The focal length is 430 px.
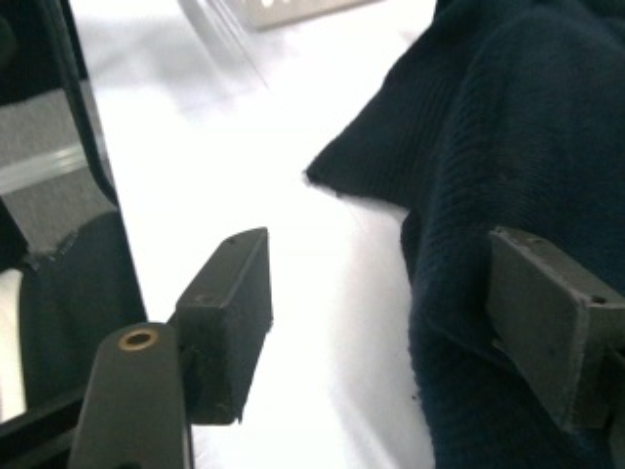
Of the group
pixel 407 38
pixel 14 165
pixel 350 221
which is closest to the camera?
pixel 350 221

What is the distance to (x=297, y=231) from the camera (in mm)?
220

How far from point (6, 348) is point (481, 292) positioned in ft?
1.01

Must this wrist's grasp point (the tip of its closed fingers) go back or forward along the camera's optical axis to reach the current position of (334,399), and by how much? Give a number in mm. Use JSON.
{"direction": "forward", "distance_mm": 60}

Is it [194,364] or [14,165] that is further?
[14,165]

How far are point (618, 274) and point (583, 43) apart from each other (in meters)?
0.10

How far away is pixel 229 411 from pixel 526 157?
121 millimetres

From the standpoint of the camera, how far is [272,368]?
181 millimetres

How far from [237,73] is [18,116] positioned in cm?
129.4

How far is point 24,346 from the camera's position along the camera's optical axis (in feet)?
0.95

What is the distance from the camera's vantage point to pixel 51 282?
32.2cm

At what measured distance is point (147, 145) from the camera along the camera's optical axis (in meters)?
0.26

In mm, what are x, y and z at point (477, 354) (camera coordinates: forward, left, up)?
(103, -41, -30)

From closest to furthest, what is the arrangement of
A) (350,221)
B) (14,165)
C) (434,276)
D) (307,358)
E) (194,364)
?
(194,364), (434,276), (307,358), (350,221), (14,165)

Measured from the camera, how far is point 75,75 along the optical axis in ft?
1.03

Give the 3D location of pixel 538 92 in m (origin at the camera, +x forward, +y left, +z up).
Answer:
(0.154, -0.085, 0.054)

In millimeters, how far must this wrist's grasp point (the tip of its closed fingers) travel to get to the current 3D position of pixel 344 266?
95

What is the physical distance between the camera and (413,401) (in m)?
0.17

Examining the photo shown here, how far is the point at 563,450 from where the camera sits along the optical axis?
86 millimetres

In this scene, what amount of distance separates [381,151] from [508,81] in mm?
73

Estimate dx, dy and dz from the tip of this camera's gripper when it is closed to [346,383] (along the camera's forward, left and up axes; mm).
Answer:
(63, 2, -54)

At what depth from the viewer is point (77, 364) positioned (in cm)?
28.2

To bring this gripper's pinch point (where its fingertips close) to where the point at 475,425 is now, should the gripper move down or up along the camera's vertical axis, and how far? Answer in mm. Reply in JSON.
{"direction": "down", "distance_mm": 37}

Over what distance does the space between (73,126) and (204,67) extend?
113.8 centimetres

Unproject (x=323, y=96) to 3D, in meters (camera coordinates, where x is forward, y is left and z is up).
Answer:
(0.278, -0.008, 0.090)

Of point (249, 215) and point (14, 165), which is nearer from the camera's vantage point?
point (249, 215)

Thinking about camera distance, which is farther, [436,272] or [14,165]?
[14,165]
